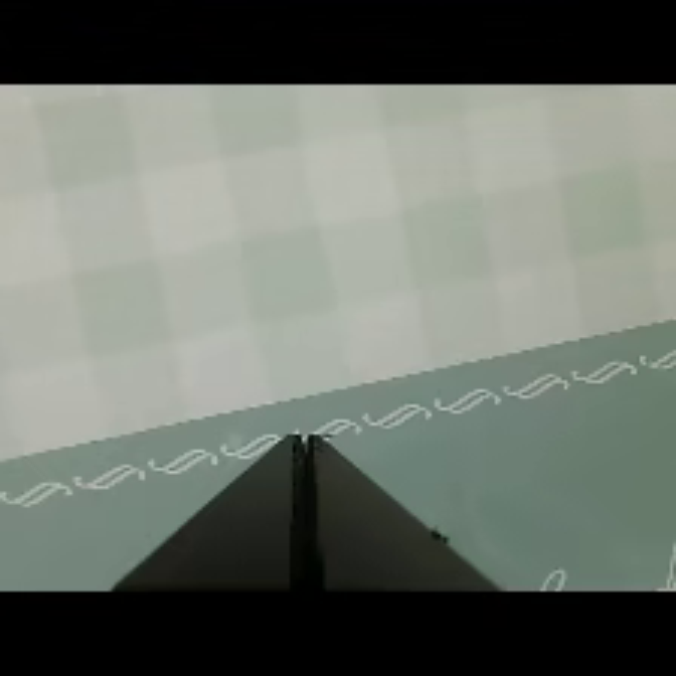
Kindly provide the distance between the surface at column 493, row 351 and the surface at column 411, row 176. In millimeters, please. ~94 mm.
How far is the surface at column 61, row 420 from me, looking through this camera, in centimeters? ~34.6 cm.
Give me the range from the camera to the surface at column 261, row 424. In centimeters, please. ~35.1 cm.
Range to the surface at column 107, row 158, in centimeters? ~33.7 cm.
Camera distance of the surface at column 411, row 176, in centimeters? ~34.7 cm.
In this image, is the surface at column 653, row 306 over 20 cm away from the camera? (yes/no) Yes.
